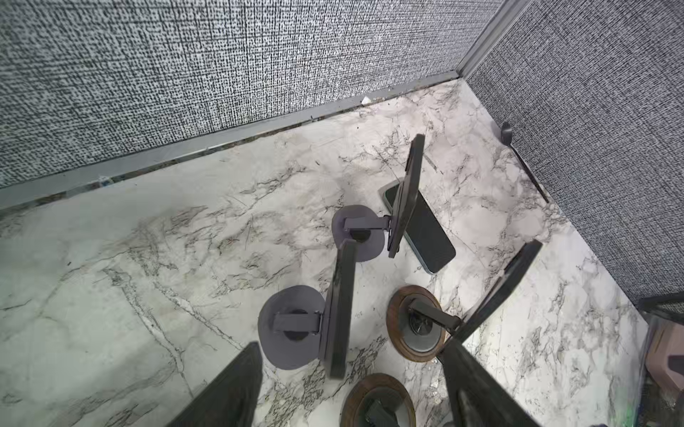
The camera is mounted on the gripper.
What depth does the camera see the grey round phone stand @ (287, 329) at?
25.1 centimeters

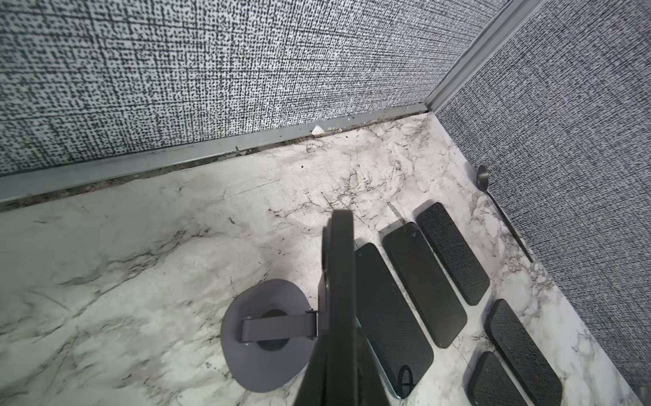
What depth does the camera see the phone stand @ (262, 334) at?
20.1 centimeters

